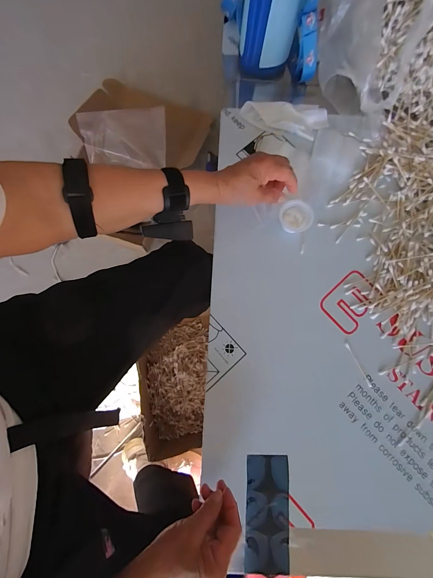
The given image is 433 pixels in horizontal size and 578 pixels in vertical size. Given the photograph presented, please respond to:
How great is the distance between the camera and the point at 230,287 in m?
0.448

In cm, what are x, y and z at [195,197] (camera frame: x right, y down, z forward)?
(-2.7, -12.1, 35.9)

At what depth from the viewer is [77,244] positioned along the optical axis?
2.994 feet

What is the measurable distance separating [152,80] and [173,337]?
1.376m

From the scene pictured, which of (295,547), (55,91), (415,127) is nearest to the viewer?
(295,547)

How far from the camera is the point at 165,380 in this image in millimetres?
760

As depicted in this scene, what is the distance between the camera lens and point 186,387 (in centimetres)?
75.9

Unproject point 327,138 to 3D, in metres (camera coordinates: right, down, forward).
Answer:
(0.199, -0.270, 0.486)

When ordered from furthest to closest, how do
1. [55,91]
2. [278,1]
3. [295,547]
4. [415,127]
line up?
[55,91] > [415,127] > [278,1] > [295,547]

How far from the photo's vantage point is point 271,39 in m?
0.457

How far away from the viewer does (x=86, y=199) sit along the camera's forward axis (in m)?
0.284

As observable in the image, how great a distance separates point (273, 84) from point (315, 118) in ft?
0.400

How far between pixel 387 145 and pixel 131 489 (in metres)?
1.000

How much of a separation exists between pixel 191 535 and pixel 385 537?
0.275 metres

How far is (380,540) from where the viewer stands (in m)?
0.369

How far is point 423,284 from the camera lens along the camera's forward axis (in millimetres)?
420

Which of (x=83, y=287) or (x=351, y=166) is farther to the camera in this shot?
(x=351, y=166)

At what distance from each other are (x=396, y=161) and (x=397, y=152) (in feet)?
0.068

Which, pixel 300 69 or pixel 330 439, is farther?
pixel 300 69

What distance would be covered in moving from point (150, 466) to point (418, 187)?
2.657ft

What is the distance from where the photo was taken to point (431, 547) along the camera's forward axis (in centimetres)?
36.7

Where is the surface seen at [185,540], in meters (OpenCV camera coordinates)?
(-0.034, 0.271, 0.292)
